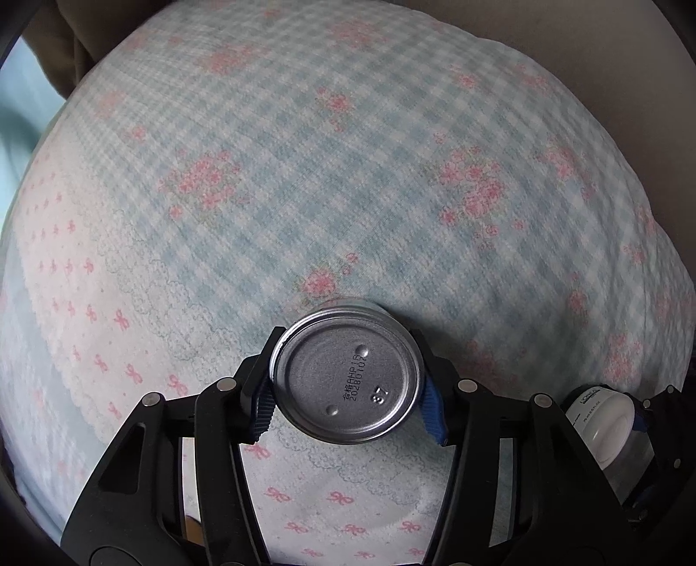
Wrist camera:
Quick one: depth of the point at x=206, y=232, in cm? 13.6
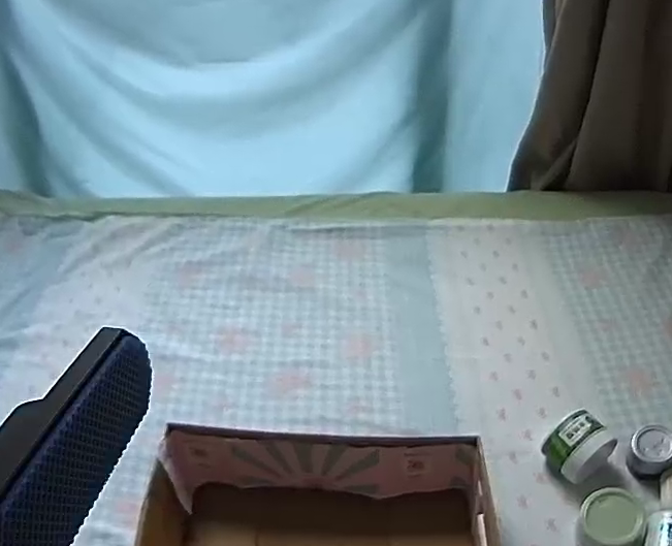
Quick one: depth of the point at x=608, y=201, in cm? 104.1
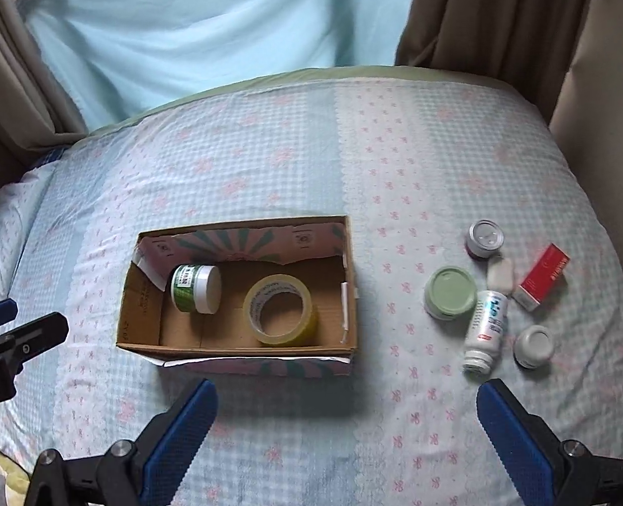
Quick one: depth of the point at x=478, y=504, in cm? 24.5
